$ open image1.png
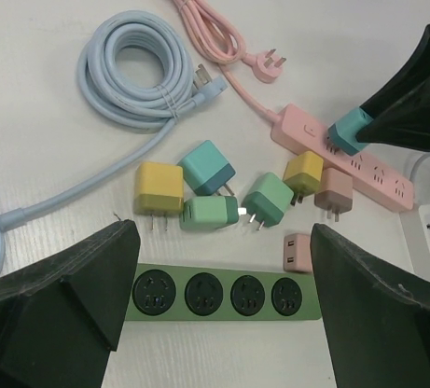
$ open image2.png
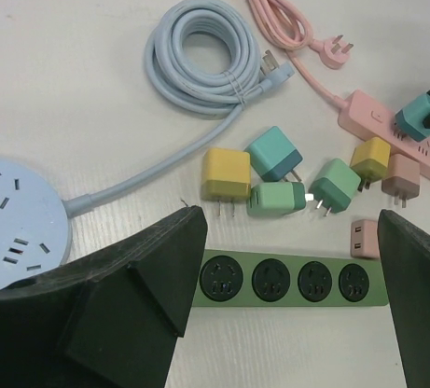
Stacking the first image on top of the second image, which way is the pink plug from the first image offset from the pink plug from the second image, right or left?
left
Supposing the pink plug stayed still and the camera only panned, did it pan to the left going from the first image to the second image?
yes
